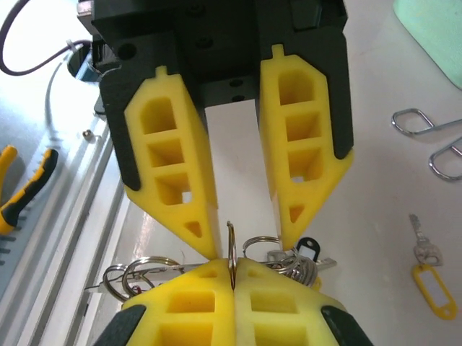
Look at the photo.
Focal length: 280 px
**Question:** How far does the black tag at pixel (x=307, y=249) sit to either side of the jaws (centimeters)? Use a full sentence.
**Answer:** The lateral offset of the black tag at pixel (x=307, y=249) from the gripper fingertips is 7.1 cm to the right.

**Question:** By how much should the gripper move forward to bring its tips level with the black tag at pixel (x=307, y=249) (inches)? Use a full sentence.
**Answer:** In the pointing direction, the distance still to close between the jaws and the black tag at pixel (x=307, y=249) is 5.6 in.

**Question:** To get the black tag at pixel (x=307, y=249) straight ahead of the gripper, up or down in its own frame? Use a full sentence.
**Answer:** In the gripper's frame, the vertical direction toward the black tag at pixel (x=307, y=249) is down.

